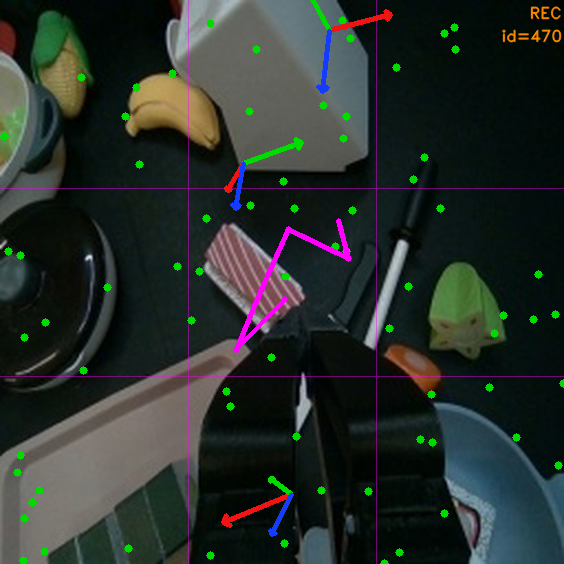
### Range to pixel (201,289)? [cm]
28.1

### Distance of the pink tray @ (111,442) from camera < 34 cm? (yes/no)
Yes.

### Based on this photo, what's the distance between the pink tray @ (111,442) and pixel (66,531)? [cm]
5.3

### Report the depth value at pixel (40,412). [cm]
27.3

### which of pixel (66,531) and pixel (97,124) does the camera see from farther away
pixel (97,124)

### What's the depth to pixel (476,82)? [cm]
29.4

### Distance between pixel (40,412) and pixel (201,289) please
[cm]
14.7

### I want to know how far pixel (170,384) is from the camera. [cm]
25.9

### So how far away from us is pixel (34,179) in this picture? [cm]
28.2

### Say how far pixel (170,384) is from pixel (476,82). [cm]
31.4

